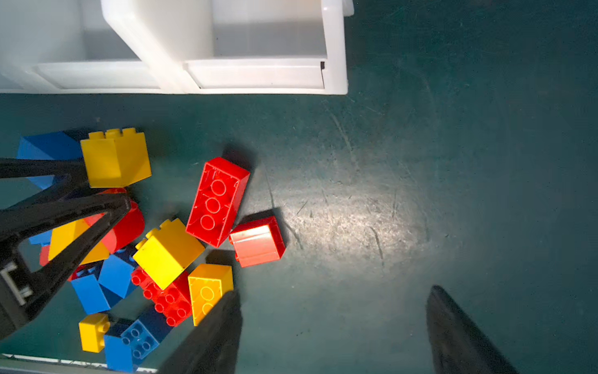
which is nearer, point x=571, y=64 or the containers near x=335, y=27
the containers near x=335, y=27

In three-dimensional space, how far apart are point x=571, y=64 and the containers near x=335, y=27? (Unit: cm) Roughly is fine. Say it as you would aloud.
seventeen centimetres

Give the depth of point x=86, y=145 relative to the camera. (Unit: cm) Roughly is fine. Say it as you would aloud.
twenty-four centimetres

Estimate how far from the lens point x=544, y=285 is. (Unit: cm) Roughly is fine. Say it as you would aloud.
twenty-one centimetres

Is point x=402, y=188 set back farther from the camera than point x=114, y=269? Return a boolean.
false

